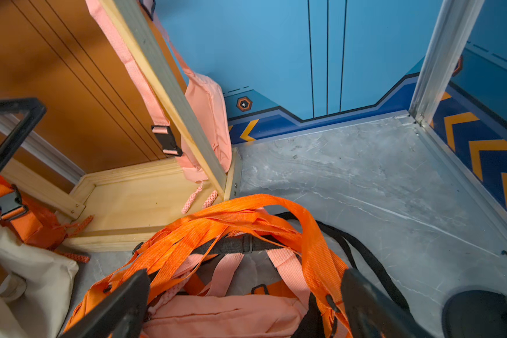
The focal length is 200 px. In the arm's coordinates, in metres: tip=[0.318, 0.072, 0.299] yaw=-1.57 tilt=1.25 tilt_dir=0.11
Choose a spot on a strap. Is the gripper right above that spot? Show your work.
Strap: at (336, 233)
Going straight down, the gripper lands at: (293, 333)
Gap right in the picture ≈ 0.089 m
Gap up in the picture ≈ 0.146 m
Picture right, in the arm's axes = (cos(yaw), sin(yaw)) = (cos(-1.57), sin(-1.57)) = (0.001, -1.000)
Picture up, in the arm's axes = (-sin(yaw), cos(yaw)) = (1.000, 0.001)
Move = gap right × picture right + gap up × picture up = 0.089 × (0.001, -1.000) + 0.146 × (1.000, 0.001) = (0.146, -0.089) m
Target = tip + move = (0.318, 0.072) + (0.146, -0.089) = (0.464, -0.017) m
Distance to move = √(0.146² + (-0.089)²) = 0.171 m
Lined up (within 0.02 m)? 0.171 ≥ 0.02, so no
